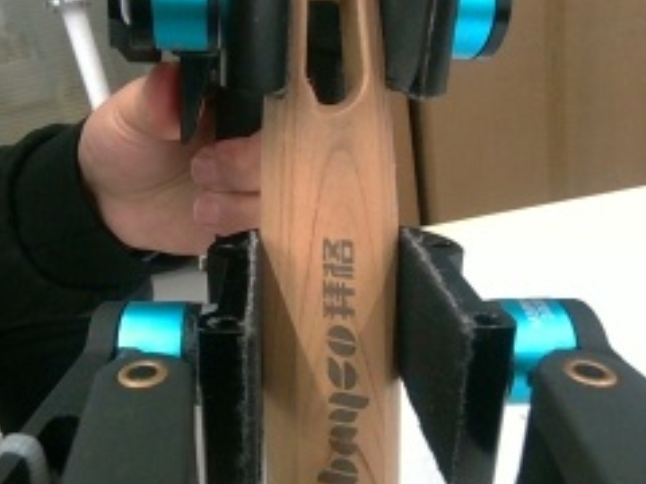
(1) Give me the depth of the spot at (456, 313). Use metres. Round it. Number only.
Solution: 0.08
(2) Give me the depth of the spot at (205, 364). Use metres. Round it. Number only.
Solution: 0.07
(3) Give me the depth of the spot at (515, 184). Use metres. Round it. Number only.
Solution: 1.97
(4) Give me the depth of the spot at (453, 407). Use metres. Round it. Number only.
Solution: 0.08
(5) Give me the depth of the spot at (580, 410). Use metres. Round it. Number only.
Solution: 0.06
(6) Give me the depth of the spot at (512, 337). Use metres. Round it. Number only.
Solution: 0.07
